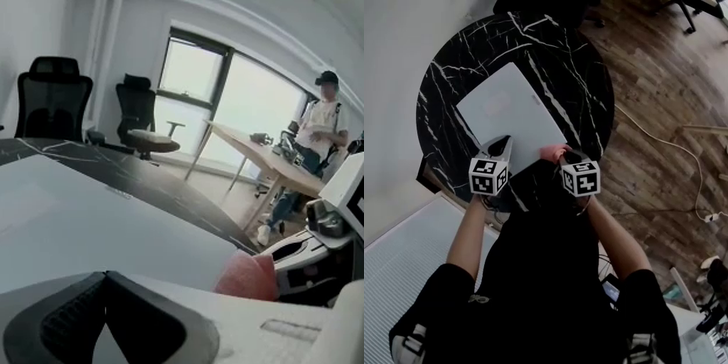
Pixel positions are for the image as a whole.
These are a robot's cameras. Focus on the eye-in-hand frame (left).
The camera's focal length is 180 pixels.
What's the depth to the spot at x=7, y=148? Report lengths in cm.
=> About 28.2 cm from the camera.
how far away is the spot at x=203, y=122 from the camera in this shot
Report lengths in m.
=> Roughly 2.751 m from the viewpoint.
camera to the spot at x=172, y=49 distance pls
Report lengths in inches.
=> 83.8 in.
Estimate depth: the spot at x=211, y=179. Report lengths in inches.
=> 103.4 in.
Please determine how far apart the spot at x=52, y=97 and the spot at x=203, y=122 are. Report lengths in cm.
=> 222.6 cm
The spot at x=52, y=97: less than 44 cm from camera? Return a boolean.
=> false
